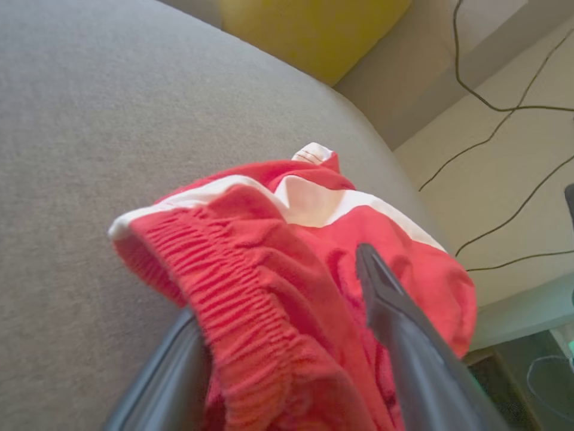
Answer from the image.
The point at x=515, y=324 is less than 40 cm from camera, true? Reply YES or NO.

NO

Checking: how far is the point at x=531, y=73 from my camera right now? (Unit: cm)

approx. 73.4 cm

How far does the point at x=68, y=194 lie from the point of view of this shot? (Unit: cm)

approx. 12.8 cm

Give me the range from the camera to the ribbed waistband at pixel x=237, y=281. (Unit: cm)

approx. 8.2 cm

